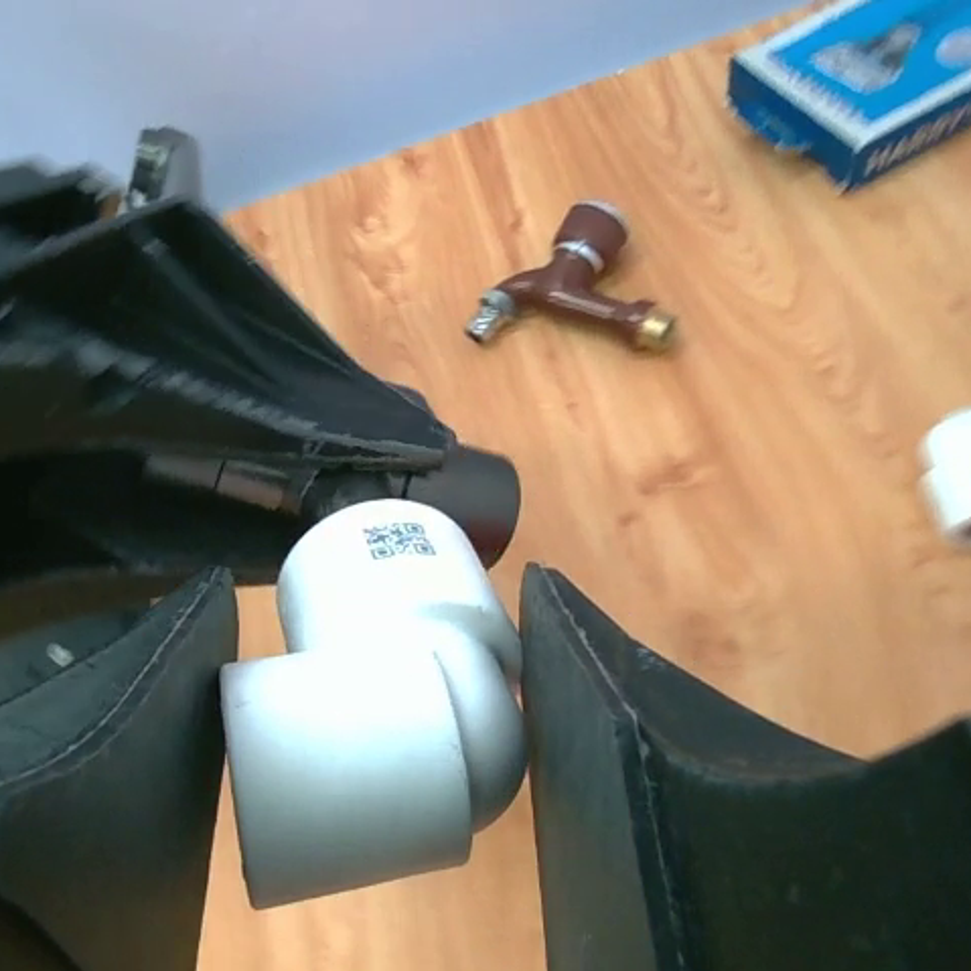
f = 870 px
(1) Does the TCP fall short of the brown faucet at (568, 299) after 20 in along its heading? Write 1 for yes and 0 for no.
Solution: 0
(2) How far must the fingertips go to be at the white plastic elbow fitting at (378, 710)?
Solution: 1.6 in
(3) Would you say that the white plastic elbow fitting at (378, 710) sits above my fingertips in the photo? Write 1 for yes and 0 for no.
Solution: 0
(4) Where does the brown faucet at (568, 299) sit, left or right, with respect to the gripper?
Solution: right
